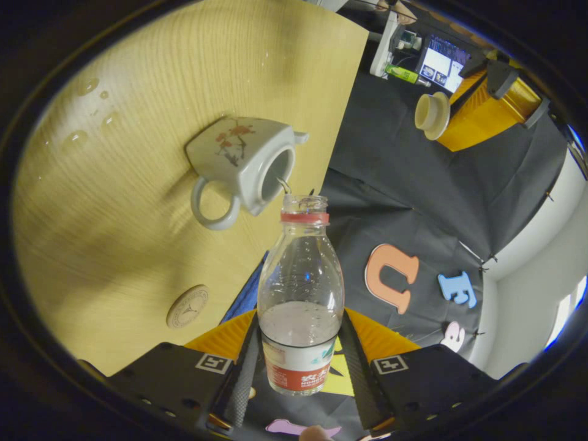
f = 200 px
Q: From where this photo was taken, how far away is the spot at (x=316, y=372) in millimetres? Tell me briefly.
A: The spot at (x=316, y=372) is at a depth of 98 millimetres.
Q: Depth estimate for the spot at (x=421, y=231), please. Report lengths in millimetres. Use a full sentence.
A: By my estimate, the spot at (x=421, y=231) is 910 millimetres from the camera.
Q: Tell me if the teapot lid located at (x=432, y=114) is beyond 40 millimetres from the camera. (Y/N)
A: Y
